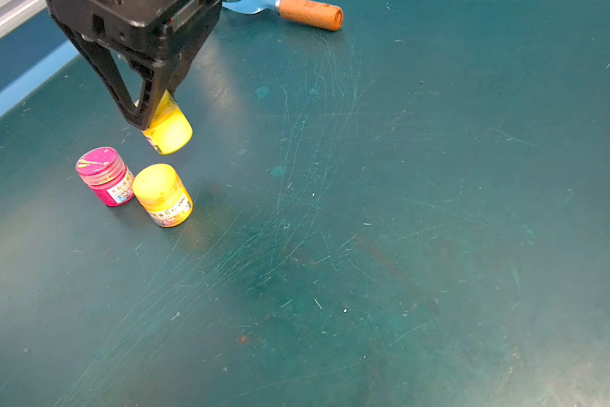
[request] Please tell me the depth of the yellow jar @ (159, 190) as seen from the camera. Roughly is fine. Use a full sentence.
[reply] Looking through the camera, the yellow jar @ (159, 190) is about 25 centimetres away.
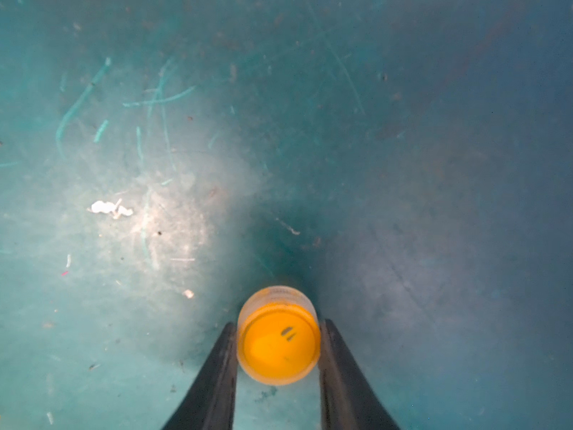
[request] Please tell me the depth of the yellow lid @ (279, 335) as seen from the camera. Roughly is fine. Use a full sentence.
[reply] Looking through the camera, the yellow lid @ (279, 335) is about 9 centimetres away.
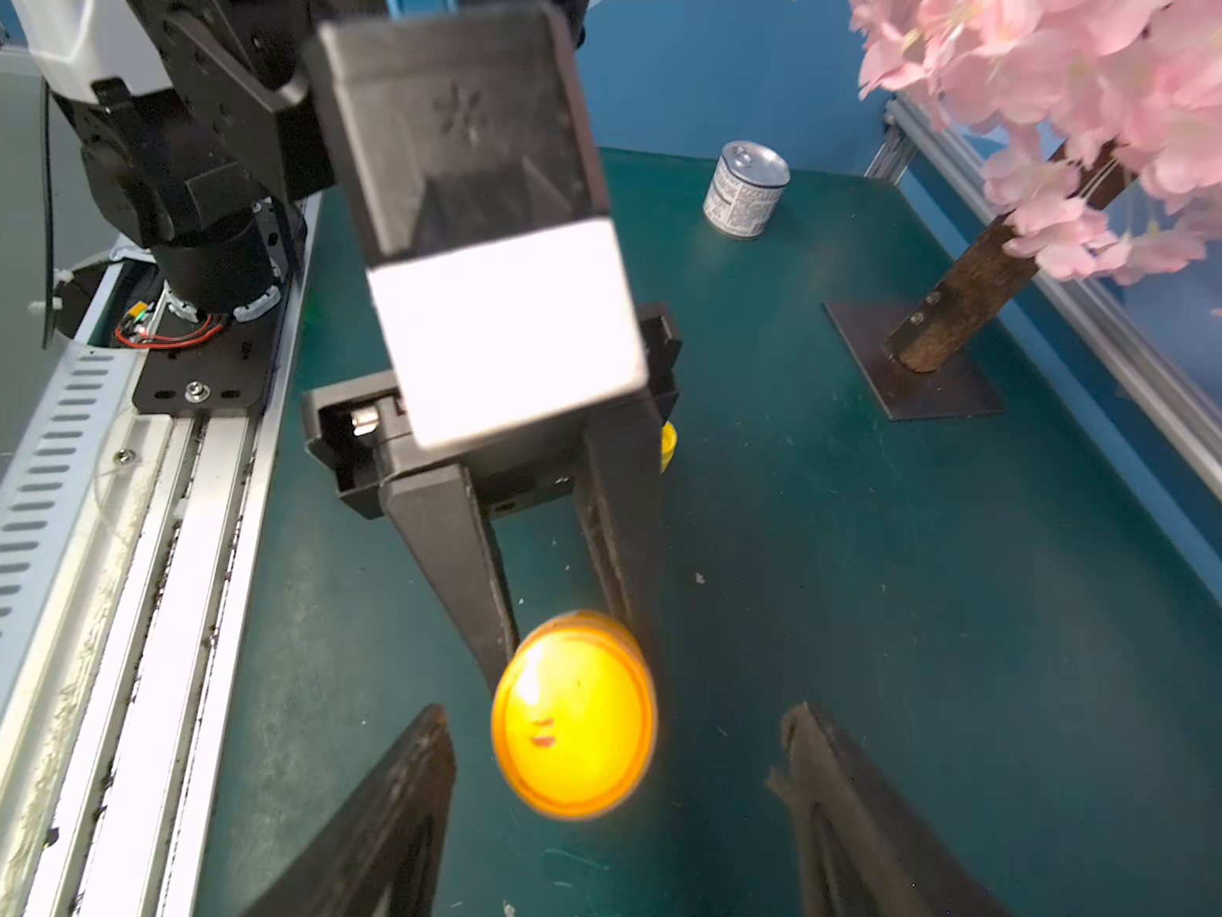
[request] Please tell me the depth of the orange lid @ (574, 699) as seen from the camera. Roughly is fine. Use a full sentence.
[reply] Looking through the camera, the orange lid @ (574, 699) is about 10 centimetres away.
